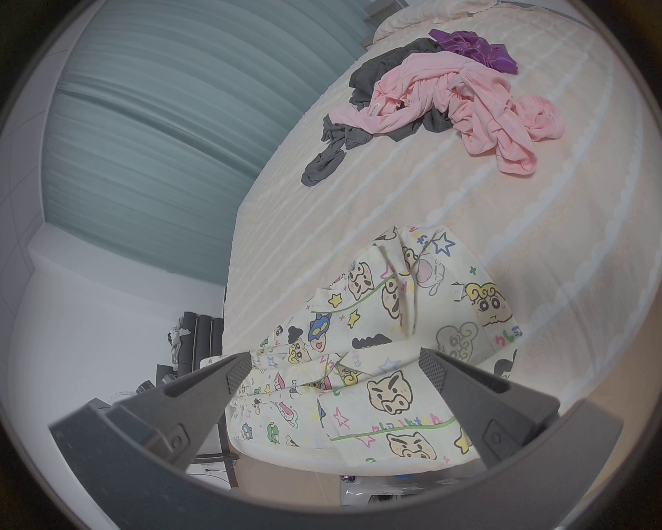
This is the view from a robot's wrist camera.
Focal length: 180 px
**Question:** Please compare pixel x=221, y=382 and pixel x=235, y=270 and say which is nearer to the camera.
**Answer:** Pixel x=221, y=382.

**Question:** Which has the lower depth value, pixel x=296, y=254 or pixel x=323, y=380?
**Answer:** Pixel x=323, y=380.

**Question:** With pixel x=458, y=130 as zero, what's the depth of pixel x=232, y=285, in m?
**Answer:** 0.540 m.

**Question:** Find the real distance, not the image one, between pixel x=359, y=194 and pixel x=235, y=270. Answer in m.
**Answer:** 0.685 m.

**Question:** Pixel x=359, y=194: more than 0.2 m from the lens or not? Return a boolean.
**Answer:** True

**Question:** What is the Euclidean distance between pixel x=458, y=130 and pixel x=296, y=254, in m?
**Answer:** 0.379 m.

